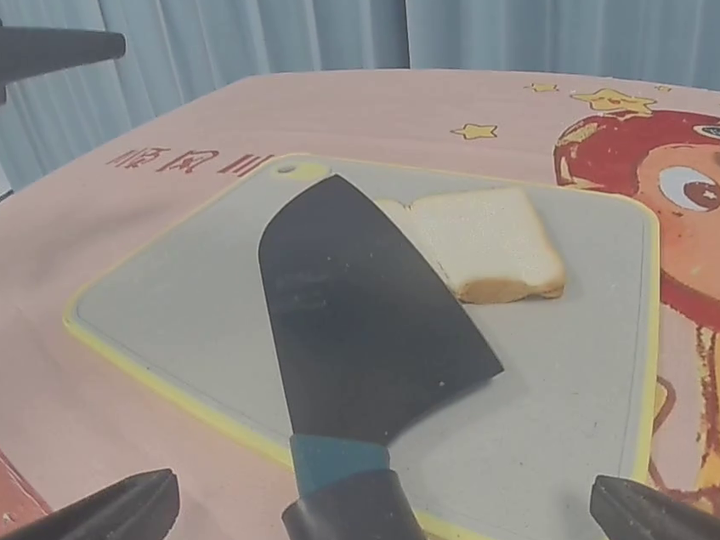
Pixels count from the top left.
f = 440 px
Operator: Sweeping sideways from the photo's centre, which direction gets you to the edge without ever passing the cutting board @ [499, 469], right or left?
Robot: left
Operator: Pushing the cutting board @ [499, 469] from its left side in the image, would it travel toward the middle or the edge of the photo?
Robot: the edge
